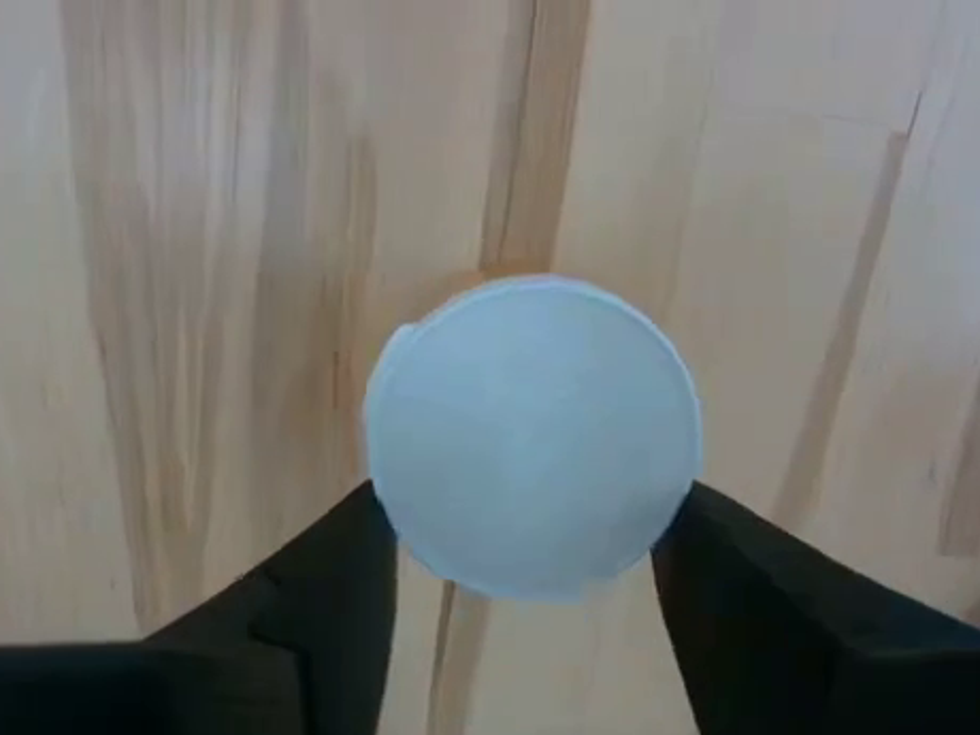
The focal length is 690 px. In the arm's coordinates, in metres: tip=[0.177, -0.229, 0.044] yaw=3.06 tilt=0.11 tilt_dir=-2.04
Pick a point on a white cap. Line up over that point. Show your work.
White cap: pixel (529, 407)
Spot straight below the gripper: (518, 510)
Gap right in the picture ≈ -0.001 m
Gap up in the picture ≈ 0.020 m
Picture right, in the arm's axes = (cos(yaw), sin(yaw)) = (cos(3.06), sin(3.06)) = (-0.997, 0.082)
Picture up, in the arm's axes = (-sin(yaw), cos(yaw)) = (-0.082, -0.997)
Move = gap right * picture right + gap up * picture up = -0.001 * (-0.997, 0.082) + 0.020 * (-0.082, -0.997) = (-0.001, -0.020) m
New position = tip + move = (0.177, -0.229) + (-0.001, -0.020) = (0.176, -0.249) m
Distance to move = sqrt((-0.001)^2 + (-0.020)^2) = 0.02002 m
Lined up before moving (within 0.02 m)? 0.02002 >= 0.02, so no
